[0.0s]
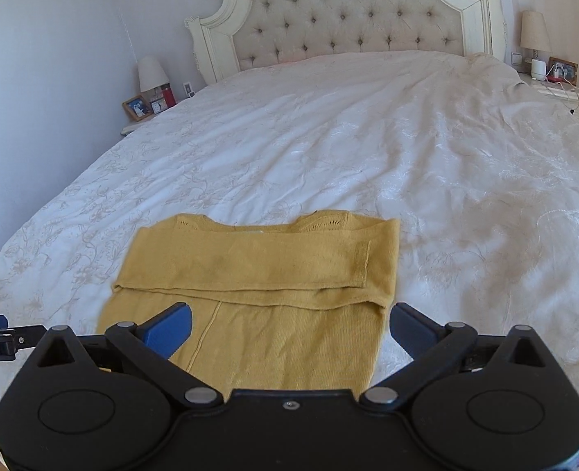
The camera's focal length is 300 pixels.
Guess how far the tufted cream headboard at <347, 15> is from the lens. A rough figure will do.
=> 1261 mm
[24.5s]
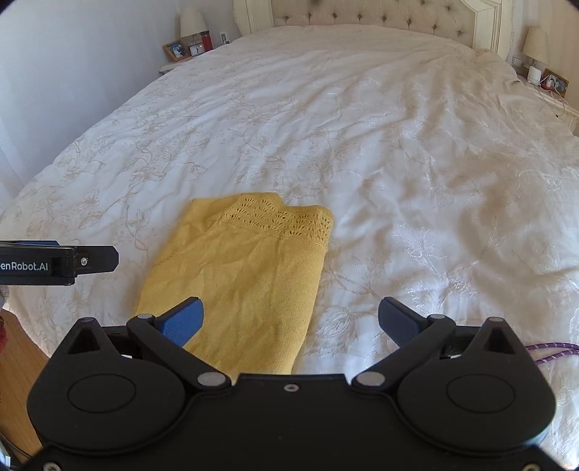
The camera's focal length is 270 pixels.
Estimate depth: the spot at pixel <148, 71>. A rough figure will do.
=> 1413 mm
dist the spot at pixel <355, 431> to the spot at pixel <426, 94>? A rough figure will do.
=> 787 mm
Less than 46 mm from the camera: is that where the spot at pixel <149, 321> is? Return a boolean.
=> false
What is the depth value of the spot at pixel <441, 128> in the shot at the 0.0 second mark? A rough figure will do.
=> 603 mm
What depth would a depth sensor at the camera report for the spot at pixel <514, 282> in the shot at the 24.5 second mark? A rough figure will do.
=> 237 mm
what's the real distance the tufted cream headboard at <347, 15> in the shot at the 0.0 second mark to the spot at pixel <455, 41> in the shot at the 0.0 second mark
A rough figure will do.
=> 589 mm
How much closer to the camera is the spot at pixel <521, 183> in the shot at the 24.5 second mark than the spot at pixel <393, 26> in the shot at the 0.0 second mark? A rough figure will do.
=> 947 mm
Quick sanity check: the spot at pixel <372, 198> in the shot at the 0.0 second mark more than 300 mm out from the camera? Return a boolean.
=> true
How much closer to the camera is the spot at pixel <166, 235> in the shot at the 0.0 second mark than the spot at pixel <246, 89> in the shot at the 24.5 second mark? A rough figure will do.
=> 200 mm
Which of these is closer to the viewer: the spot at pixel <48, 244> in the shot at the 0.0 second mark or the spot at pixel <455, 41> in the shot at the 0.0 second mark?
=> the spot at pixel <48, 244> in the shot at the 0.0 second mark
